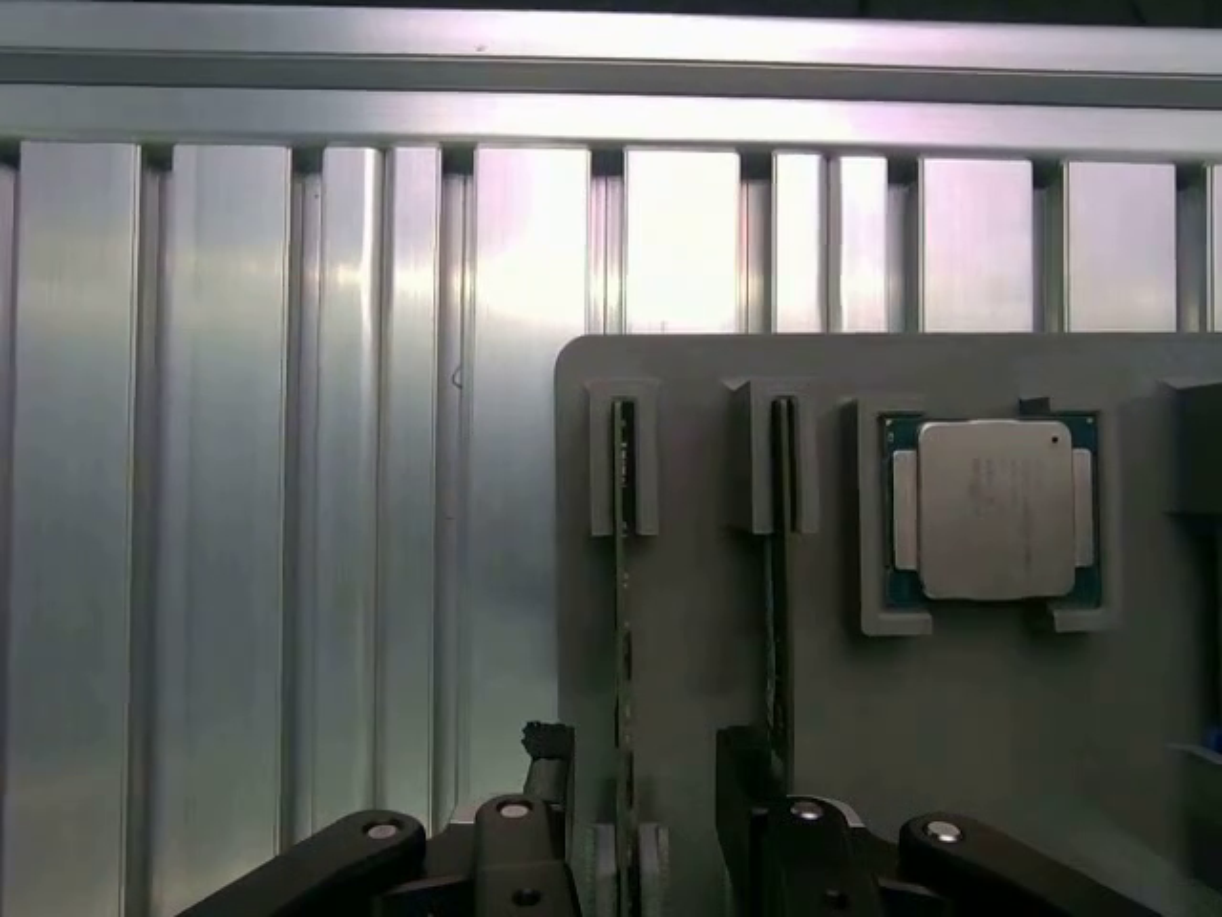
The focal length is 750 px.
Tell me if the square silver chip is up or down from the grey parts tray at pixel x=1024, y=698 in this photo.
up
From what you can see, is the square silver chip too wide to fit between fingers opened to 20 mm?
yes
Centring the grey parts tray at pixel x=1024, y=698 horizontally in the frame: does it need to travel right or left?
left
